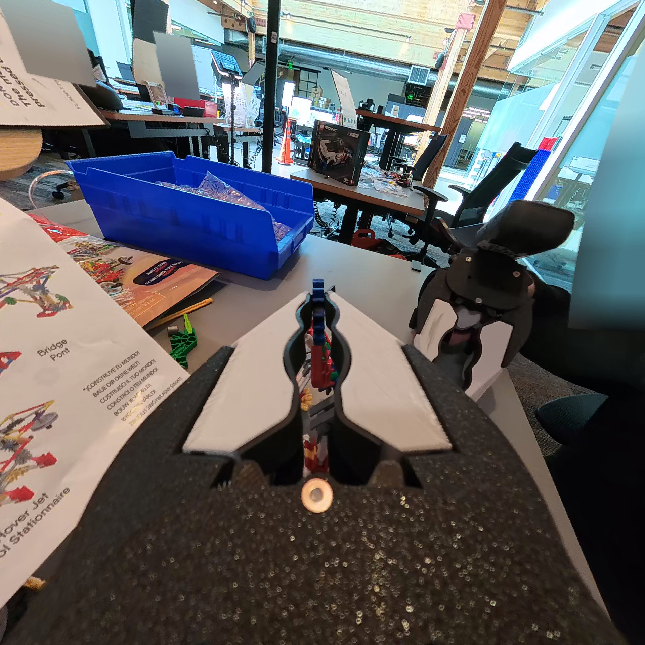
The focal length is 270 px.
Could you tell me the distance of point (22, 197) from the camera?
2.059 meters

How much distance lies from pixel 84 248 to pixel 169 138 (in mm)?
2398

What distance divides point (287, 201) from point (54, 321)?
0.465 meters

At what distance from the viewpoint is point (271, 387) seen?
7.9 centimetres

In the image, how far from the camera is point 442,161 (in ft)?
10.848

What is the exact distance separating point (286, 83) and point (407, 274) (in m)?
5.607

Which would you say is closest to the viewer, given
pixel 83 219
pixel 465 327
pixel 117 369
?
pixel 117 369

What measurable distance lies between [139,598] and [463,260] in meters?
0.300

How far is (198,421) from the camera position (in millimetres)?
69

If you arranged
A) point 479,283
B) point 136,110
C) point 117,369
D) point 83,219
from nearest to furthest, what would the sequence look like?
point 117,369 → point 479,283 → point 83,219 → point 136,110

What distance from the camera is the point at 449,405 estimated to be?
2.89 inches

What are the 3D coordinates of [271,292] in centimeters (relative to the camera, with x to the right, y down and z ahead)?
(-7.1, -4.2, 38.0)

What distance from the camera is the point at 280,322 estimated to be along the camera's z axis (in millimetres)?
108

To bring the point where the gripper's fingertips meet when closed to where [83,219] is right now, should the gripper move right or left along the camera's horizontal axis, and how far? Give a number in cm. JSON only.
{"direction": "left", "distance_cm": 40.3}

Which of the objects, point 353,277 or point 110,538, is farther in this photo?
point 353,277

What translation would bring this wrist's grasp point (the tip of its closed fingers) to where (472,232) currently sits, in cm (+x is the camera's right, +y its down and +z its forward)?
(26.8, -14.6, 33.1)

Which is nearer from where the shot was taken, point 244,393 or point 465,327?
point 244,393

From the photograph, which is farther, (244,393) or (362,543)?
(244,393)

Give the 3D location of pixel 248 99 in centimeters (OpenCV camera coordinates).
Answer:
(-75.3, -225.9, 273.9)

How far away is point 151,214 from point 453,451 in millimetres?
441

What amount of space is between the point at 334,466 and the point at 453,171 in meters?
6.090

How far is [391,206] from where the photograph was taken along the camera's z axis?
1439 millimetres

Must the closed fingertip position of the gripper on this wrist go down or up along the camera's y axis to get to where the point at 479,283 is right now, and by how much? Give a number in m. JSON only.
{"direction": "up", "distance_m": 0.022}

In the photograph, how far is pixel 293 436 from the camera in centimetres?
7.1

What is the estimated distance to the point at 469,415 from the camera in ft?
0.233

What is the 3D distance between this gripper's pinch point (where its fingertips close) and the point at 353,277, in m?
0.320

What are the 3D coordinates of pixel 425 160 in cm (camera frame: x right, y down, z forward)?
(101.3, -159.7, 267.2)
